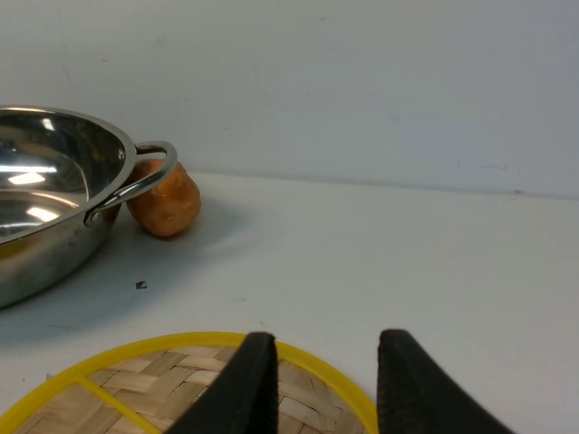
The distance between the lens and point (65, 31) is 55 cm.
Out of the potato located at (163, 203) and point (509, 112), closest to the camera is the potato located at (163, 203).
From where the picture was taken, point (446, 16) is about 49 cm away.
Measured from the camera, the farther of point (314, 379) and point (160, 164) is point (160, 164).
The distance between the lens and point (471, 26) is 49 cm.
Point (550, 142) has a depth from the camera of 54 cm.
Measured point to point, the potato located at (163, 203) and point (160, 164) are 3 cm apart.
